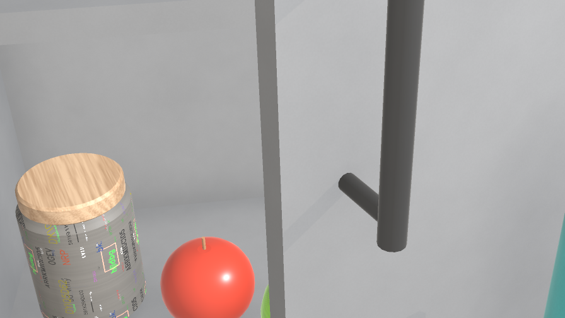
- Given the jar @ column 81, row 237 and the spot at column 28, row 159, return the one closer to the camera.
A: the spot at column 28, row 159 B: the jar @ column 81, row 237
- B
- Along the viewing direction, how far away is the spot at column 449, row 155?
A: 64.7 cm B: 31.5 cm C: 7.5 cm D: 15.4 cm
- B
- If you stretched a string from the jar @ column 81, row 237 straight to the spot at column 76, row 155, how long would it be?
A: 12.9 cm B: 21.3 cm C: 7.8 cm D: 35.2 cm
- C
- what depth is the spot at column 320, row 228 at
A: 29.6 cm B: 16.5 cm
- A
- Compare the depth of the spot at column 76, row 155 and the spot at column 481, row 77. Which is farther?
A: the spot at column 76, row 155 B: the spot at column 481, row 77
- A
- What's the range from the camera to the spot at column 52, row 48?
A: 14.5 cm B: 62.3 cm C: 30.1 cm D: 7.0 cm
- B
- what's the real distance the spot at column 52, row 48 to the spot at column 28, row 159
A: 11.1 cm B: 5.8 cm C: 3.1 cm
- A
